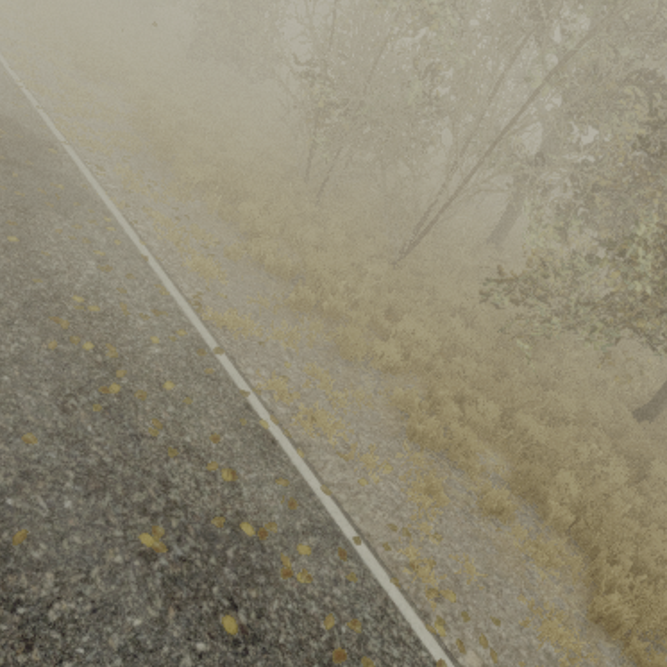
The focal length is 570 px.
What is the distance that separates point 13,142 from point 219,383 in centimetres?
648

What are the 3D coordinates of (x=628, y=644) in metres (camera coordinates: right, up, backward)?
(3.36, -3.57, -6.84)

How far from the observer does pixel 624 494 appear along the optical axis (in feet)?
30.8

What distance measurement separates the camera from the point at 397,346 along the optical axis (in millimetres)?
9665

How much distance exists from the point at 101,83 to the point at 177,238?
826cm

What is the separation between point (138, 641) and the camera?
4231 mm

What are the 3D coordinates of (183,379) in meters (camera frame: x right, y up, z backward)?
(-1.85, -0.57, -6.86)

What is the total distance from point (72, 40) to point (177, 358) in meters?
14.0

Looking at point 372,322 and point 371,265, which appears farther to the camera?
point 371,265

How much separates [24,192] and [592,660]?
984 centimetres

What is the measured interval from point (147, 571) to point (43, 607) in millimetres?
835

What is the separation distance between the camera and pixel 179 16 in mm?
26893

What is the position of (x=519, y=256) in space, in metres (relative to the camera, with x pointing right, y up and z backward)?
(5.63, 2.36, -18.00)

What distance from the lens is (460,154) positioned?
12.9 meters

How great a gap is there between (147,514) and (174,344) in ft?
8.91

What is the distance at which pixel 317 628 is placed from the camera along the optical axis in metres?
5.05

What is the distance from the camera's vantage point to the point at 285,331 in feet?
30.0

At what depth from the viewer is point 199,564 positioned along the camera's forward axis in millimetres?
4984

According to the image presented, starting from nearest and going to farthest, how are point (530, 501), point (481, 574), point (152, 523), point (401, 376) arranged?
point (152, 523)
point (481, 574)
point (530, 501)
point (401, 376)

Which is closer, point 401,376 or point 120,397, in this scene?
point 120,397

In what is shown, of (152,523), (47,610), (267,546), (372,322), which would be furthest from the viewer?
(372,322)

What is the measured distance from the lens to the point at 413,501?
23.9ft

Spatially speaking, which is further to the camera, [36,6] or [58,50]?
[36,6]
